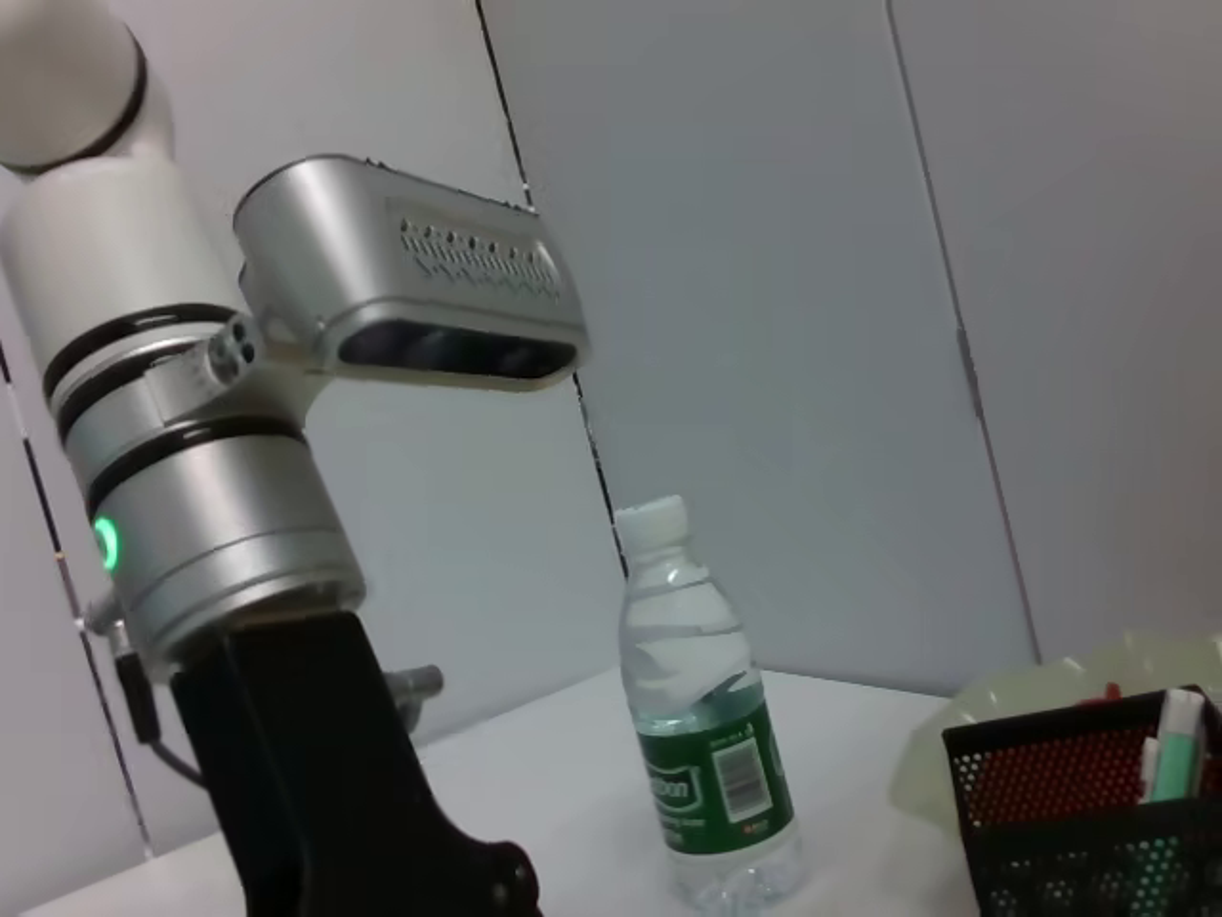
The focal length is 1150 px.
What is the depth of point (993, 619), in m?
0.653
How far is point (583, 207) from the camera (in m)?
0.883
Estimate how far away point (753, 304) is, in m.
0.750
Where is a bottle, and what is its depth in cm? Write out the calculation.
Position in the image: (705, 763)
Endpoints: (634, 725), (764, 691)
Size in the image = √((764 - 634)² + (725 - 691)²) = 134 px
Real size ≈ 5.8 cm
Depth = focal length · real size / size in the image = 1150 · 5.8 / 134 = 49.8 cm
